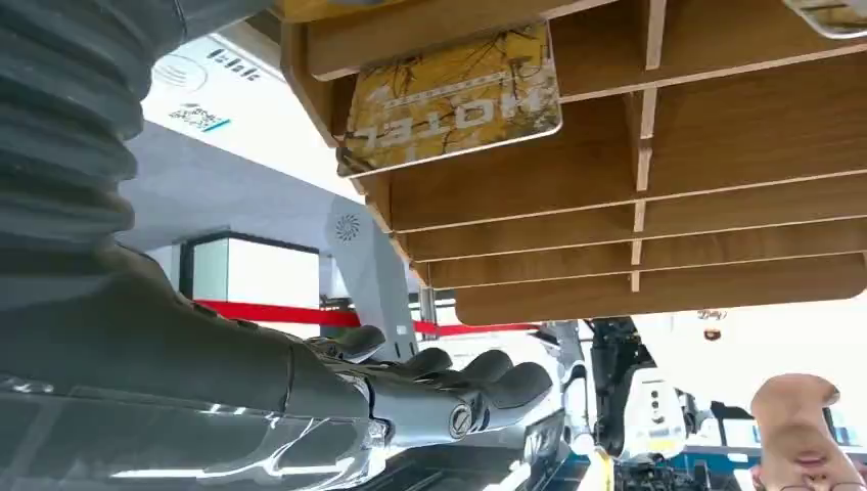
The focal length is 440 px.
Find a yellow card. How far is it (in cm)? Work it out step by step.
Location: (451, 97)
Endpoints: (345, 122), (556, 75)
Apparent span = √((556 − 345)² + (122 − 75)²) = 216 px
Physical span ≈ 5.5 cm
Distance = focal length × physical span ÷ apparent span = 440 × 5.5 ÷ 216 = 11.2 cm
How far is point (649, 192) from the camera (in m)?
0.159
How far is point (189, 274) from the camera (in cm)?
343.4
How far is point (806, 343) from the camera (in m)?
0.805
